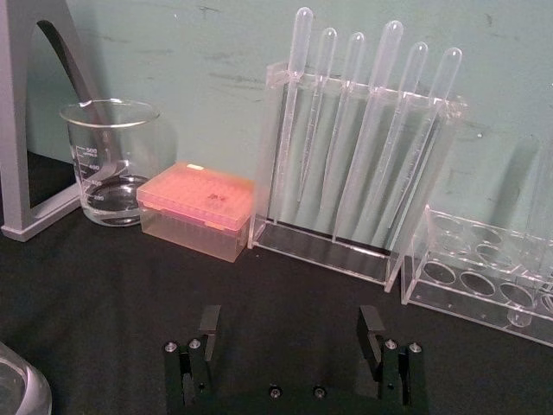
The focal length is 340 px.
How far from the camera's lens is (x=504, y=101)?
29.5 centimetres

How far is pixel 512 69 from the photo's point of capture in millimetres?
282

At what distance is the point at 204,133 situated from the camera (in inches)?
15.75

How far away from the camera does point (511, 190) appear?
0.329 m

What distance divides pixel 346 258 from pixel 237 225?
0.131 metres

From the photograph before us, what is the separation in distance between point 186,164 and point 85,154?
0.110m

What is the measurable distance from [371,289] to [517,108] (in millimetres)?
209

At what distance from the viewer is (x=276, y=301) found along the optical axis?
312 millimetres

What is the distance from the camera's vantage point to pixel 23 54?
291 millimetres

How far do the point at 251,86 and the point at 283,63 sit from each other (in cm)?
4.5

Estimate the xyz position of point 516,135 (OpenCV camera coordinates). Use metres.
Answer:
(0.219, -0.066, 0.305)

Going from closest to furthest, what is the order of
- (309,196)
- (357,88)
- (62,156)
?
(357,88) → (309,196) → (62,156)

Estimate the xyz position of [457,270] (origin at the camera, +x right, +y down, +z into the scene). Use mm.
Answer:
(183, 63, 338)

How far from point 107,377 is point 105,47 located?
345 mm

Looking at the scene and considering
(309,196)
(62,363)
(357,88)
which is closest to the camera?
(62,363)

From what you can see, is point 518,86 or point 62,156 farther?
point 62,156

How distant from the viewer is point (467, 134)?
31.7 centimetres

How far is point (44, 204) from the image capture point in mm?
369

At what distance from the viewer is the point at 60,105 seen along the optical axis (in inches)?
17.32

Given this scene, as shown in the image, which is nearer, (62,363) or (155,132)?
(62,363)

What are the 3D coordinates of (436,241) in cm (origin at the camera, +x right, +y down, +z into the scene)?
(14.9, 3.1, 31.1)

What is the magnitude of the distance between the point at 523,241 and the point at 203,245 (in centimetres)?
31.7

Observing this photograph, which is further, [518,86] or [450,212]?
[450,212]
